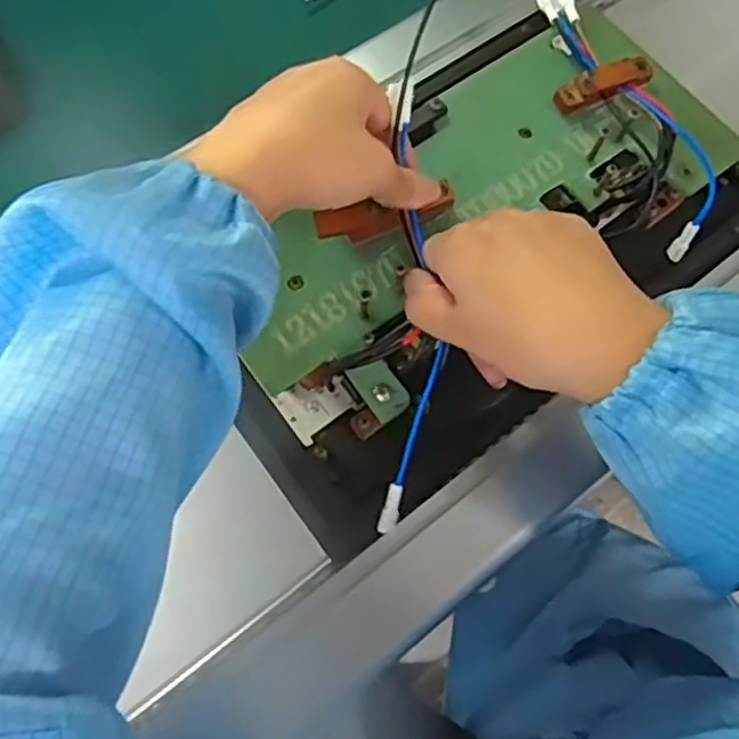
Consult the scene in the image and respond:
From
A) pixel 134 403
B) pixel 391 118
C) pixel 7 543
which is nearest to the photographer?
pixel 7 543

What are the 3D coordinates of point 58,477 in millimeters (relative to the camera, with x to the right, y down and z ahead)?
(-92, 31, 218)

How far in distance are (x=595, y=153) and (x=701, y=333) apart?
162mm

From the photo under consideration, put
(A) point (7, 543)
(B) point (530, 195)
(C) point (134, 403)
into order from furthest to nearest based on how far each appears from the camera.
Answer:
(B) point (530, 195) > (C) point (134, 403) > (A) point (7, 543)

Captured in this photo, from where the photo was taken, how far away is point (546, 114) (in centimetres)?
40.9

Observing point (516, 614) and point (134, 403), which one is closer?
point (134, 403)

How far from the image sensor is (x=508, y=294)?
0.974 feet

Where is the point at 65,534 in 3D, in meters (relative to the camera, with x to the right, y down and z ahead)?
(-0.089, 0.048, 0.217)

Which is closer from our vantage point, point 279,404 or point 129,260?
point 129,260

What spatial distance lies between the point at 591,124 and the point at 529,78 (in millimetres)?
47

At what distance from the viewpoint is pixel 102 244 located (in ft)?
0.736

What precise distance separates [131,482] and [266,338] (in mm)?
136

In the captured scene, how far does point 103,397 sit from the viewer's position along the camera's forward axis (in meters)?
0.226

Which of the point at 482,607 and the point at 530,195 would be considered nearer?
the point at 530,195

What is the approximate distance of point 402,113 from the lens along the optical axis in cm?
34.9

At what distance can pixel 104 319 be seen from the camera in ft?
0.759

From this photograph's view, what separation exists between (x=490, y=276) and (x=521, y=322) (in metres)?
0.023

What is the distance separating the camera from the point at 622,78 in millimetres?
393

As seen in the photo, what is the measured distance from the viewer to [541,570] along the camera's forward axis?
1.756 ft

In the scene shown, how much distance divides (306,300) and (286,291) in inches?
0.44

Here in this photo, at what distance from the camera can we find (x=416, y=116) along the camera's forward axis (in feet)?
1.307

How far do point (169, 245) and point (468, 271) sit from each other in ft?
0.434

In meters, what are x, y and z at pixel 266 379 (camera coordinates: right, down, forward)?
(-0.050, 0.004, 0.357)
